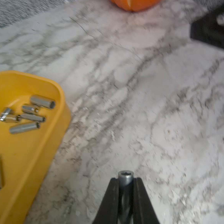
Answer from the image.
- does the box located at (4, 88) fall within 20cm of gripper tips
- no
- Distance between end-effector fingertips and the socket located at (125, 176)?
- 1.6cm
